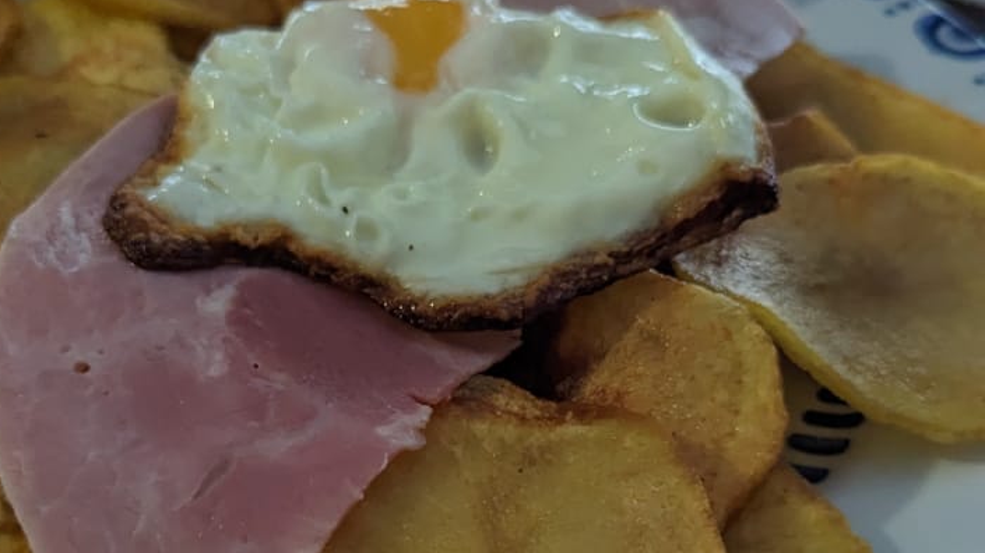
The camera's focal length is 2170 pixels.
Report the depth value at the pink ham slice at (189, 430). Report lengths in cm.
33.4 centimetres
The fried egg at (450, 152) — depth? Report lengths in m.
0.385 metres
